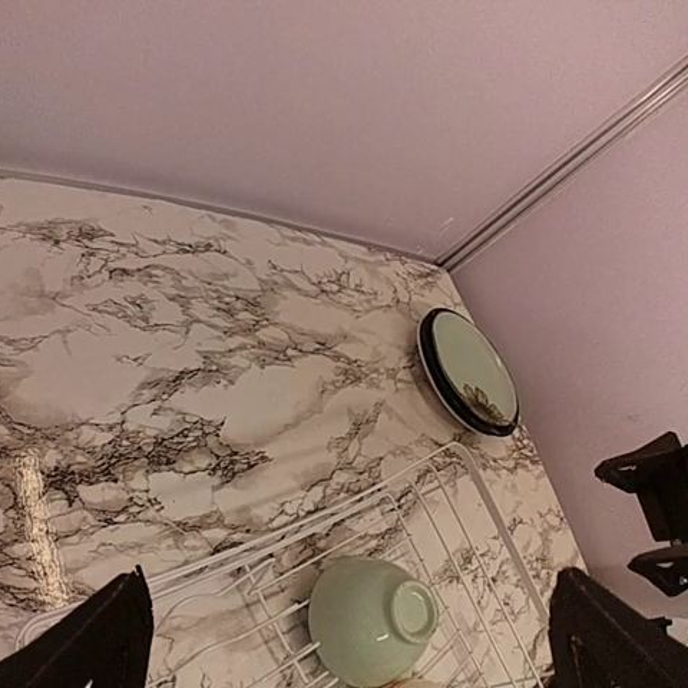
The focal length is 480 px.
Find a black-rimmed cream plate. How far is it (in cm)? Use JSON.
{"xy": [467, 370], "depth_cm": 74.9}
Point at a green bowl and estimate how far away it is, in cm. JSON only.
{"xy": [371, 618], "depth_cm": 32.5}
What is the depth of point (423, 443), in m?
0.606
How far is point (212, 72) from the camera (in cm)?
42.4
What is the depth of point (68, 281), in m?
0.388
